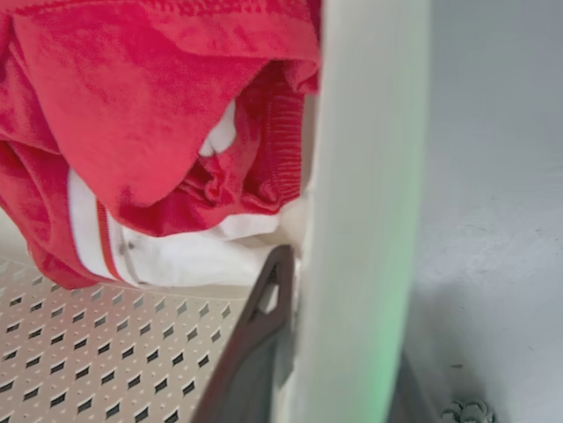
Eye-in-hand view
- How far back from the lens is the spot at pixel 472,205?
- Approximately 14.0 inches.
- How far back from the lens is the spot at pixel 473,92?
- Approximately 12.6 inches.
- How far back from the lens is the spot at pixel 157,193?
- Approximately 6.4 inches.
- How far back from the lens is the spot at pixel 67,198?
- Approximately 7.3 inches.
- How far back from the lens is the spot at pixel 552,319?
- Approximately 14.6 inches.
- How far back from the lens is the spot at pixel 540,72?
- Approximately 11.8 inches.
